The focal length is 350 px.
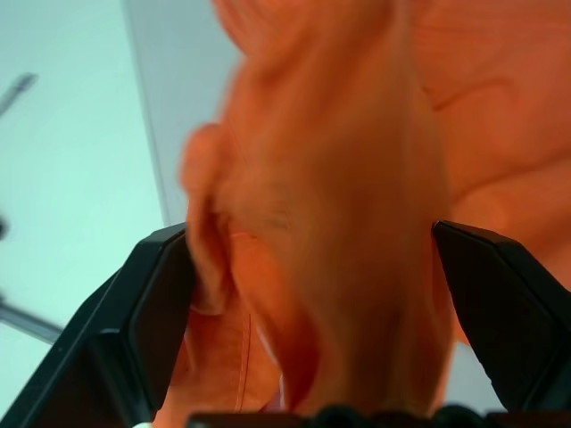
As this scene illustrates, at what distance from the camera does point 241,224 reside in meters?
0.084

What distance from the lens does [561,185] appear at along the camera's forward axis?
197 mm

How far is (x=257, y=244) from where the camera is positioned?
8.6cm

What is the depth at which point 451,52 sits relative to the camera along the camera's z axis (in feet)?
0.779

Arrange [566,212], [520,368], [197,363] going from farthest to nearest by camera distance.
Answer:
1. [566,212]
2. [197,363]
3. [520,368]

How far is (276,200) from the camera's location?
0.268ft

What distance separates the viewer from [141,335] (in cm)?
6.4

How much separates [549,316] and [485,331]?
0.068 feet

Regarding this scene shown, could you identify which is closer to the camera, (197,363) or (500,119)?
(197,363)

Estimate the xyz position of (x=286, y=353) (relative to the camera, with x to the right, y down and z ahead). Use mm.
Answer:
(1, 31, 78)

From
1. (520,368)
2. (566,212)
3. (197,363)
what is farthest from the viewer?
(566,212)

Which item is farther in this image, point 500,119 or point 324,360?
point 500,119

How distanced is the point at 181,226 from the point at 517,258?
0.257ft

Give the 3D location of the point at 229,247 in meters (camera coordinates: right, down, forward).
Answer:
(-0.014, 0.008, 0.089)

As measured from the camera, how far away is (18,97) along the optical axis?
451 millimetres

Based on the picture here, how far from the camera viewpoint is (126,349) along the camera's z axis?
2.42 inches

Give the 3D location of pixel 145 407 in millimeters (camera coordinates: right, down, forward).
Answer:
(-27, 38, 69)

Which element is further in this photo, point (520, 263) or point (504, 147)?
point (504, 147)

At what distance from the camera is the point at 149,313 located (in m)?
0.067

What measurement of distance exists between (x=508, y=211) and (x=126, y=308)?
220 millimetres

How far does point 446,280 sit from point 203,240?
0.231 feet

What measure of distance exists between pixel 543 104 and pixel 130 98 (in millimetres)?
361

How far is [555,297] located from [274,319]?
0.186ft
